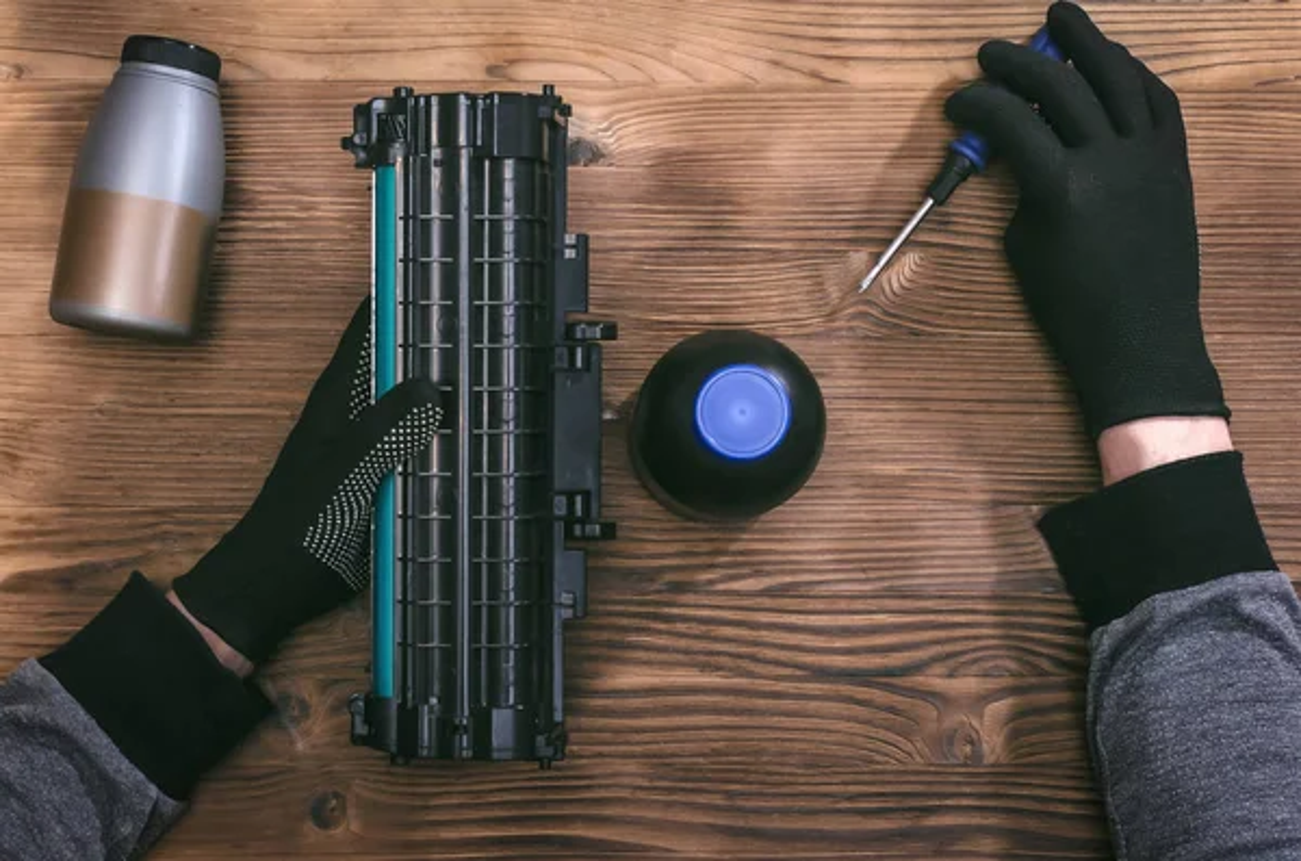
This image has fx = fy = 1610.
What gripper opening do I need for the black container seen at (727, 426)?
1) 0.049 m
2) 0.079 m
2)
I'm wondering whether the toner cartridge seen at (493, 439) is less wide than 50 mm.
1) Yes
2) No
2)
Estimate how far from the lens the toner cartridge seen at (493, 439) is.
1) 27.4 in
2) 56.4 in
1)
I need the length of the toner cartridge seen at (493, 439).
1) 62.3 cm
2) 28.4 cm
2)
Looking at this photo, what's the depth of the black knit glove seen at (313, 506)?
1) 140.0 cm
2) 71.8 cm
2)
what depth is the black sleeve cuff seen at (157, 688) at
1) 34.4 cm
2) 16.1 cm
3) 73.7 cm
3)
